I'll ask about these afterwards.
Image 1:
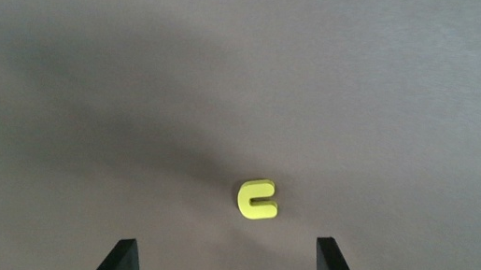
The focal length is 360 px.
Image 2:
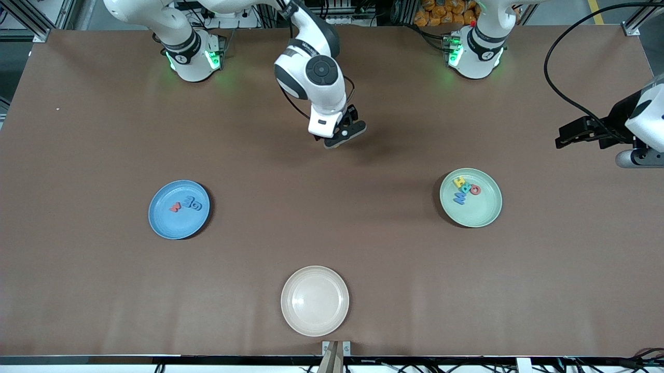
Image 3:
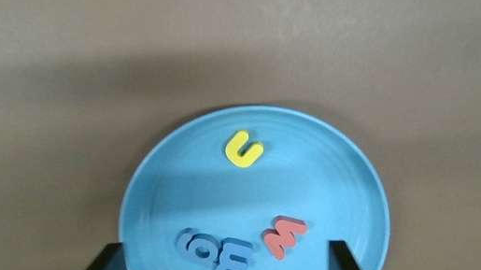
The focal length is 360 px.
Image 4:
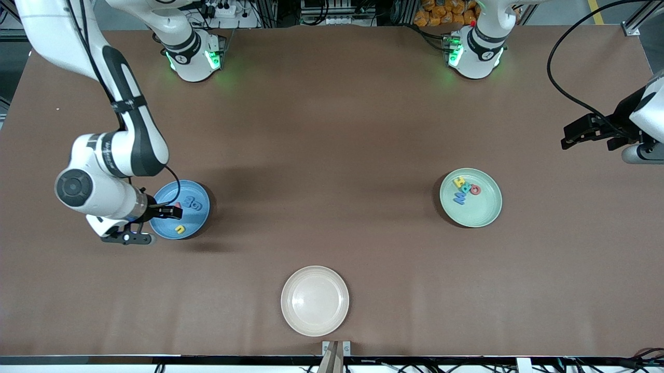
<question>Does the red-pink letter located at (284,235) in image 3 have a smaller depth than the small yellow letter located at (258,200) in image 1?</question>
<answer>No</answer>
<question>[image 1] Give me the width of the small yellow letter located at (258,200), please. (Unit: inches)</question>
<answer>0.9</answer>
